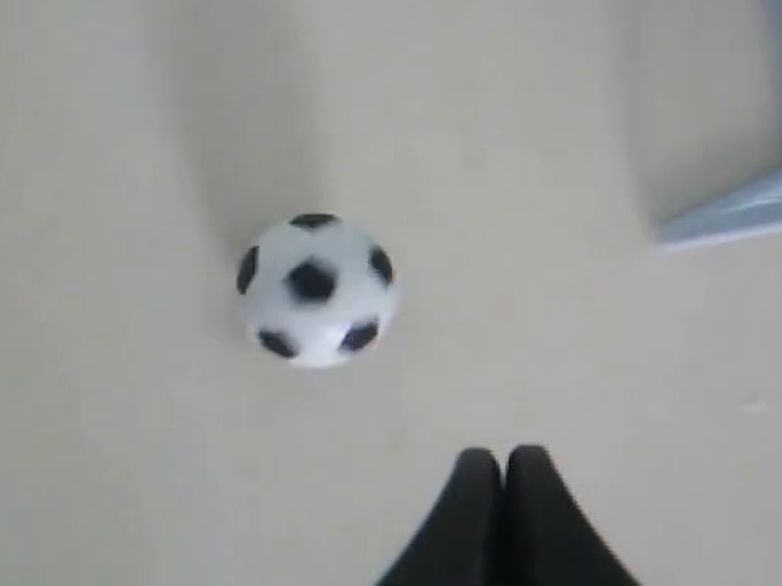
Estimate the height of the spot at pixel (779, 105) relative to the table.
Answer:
Its height is 0 millimeters.
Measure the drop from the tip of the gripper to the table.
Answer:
I'd estimate 87 millimeters.
